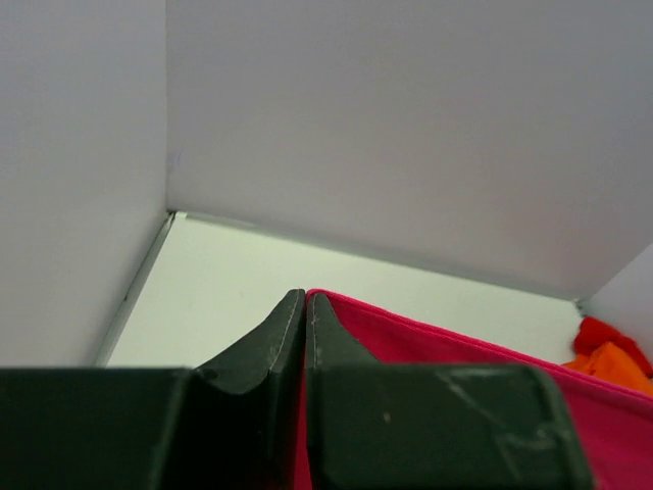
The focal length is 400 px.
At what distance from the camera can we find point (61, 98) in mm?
431

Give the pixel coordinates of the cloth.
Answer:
(602, 429)

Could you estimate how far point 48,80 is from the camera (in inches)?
15.72

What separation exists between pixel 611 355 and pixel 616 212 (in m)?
0.333

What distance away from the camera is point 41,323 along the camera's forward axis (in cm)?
49.6

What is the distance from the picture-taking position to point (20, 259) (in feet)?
1.386

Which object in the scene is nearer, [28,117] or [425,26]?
[28,117]

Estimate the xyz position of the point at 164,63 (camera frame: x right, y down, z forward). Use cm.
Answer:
(-28.8, -34.3, 72.2)

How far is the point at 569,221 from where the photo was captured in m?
0.957

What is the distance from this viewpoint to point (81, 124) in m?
0.482

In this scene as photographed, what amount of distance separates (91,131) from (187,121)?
1.055 feet

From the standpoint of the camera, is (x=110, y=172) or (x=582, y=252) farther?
(x=582, y=252)

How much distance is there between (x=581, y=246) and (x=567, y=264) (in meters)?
0.070

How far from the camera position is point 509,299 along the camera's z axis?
3.431 ft

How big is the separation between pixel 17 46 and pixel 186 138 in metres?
0.493

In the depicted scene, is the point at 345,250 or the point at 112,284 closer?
the point at 112,284

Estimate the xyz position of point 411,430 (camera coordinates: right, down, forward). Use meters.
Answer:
(0.007, 0.014, 0.031)

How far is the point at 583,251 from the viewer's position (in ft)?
3.367
